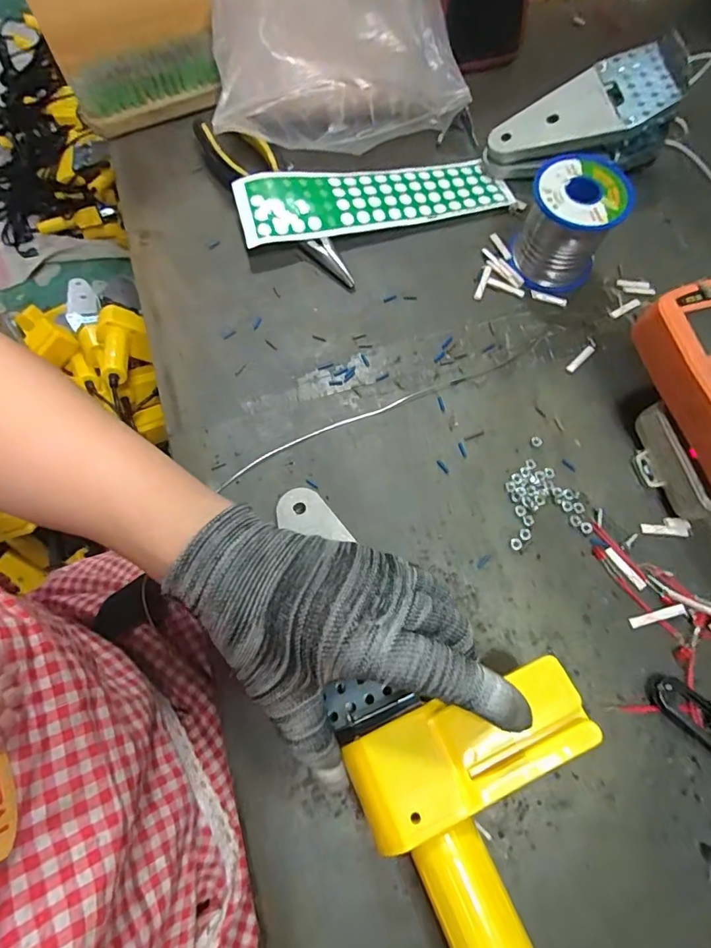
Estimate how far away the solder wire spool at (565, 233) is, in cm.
35.7
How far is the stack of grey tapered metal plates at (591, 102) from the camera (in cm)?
40.7
